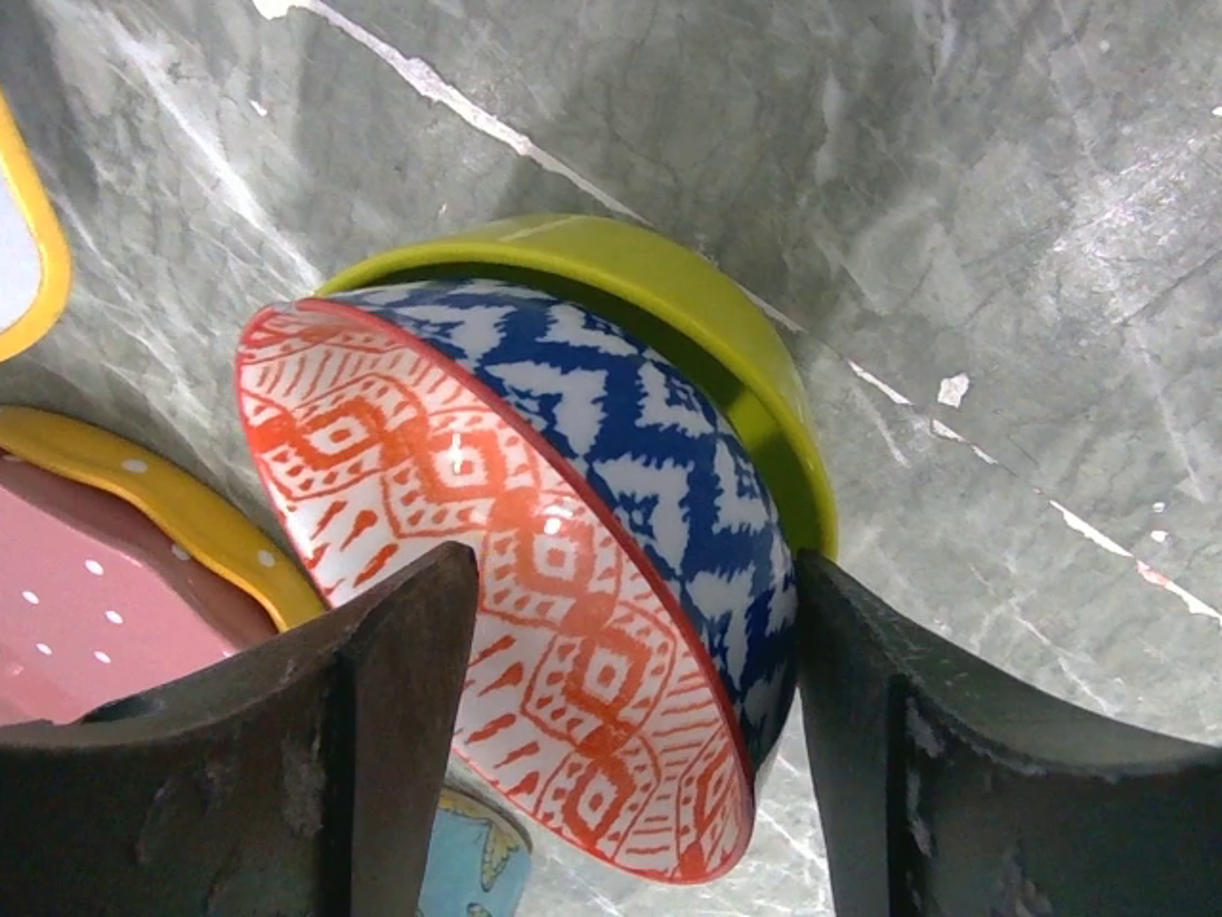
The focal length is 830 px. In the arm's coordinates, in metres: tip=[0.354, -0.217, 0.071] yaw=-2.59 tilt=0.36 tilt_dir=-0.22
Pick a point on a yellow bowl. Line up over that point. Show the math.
Yellow bowl: at (602, 262)
Where the gripper would land: (705, 393)
Offset right in the image ≈ -0.008 m
Offset up in the image ≈ 0.051 m
Image right, in the arm's axes = (cos(yaw), sin(yaw)) = (cos(-2.59), sin(-2.59)) = (-0.852, -0.524)
Image up, in the arm's axes = (-sin(yaw), cos(yaw)) = (0.524, -0.852)
Move = offset right · image right + offset up · image up = -0.008 · (-0.852, -0.524) + 0.051 · (0.524, -0.852) = (0.034, -0.039) m
Goal = tip + move = (0.354, -0.217) + (0.034, -0.039) = (0.388, -0.256) m
Distance to move = √(0.034² + (-0.039)²) = 0.052 m
Lined up before moving (within 0.02 m)? 0.052 ≥ 0.02, so no
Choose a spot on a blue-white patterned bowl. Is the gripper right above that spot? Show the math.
Blue-white patterned bowl: at (602, 396)
Where the gripper would land: (705, 393)
Offset right in the image ≈ 0.003 m
Offset up in the image ≈ 0.045 m
Image right, in the arm's axes = (cos(yaw), sin(yaw)) = (cos(-2.59), sin(-2.59)) = (-0.852, -0.524)
Image up, in the arm's axes = (-sin(yaw), cos(yaw)) = (0.524, -0.852)
Move = offset right · image right + offset up · image up = 0.003 · (-0.852, -0.524) + 0.045 · (0.524, -0.852) = (0.021, -0.040) m
Goal = tip + move = (0.354, -0.217) + (0.021, -0.040) = (0.375, -0.257) m
Distance to move = √(0.021² + (-0.040)²) = 0.045 m
Lined up (within 0.02 m)? 0.045 ≥ 0.02, so no
